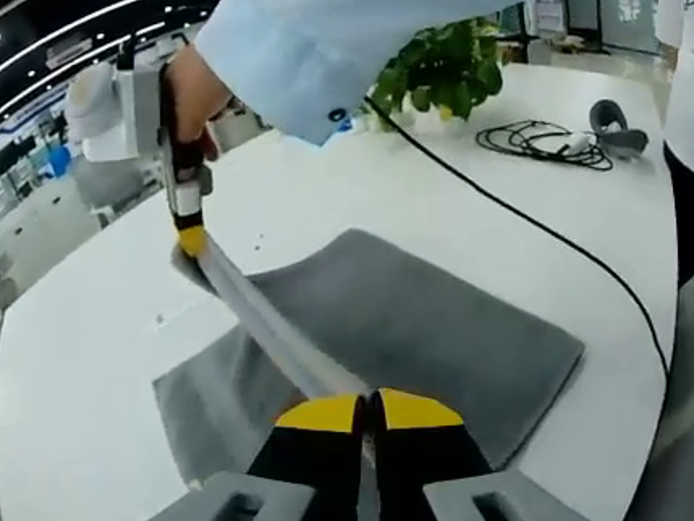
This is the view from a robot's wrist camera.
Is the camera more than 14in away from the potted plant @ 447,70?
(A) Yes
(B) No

(A) Yes

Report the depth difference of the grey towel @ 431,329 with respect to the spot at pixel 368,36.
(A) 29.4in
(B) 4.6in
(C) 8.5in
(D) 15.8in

(C) 8.5in

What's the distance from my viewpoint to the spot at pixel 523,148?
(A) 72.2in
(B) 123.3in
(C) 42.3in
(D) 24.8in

(D) 24.8in

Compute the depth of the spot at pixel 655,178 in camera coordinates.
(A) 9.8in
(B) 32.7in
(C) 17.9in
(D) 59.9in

(C) 17.9in

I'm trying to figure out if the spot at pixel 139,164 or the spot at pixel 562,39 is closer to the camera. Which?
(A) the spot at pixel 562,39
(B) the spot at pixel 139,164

(B) the spot at pixel 139,164

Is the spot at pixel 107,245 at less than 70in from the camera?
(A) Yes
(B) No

(A) Yes

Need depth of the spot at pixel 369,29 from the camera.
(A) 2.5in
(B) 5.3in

(B) 5.3in

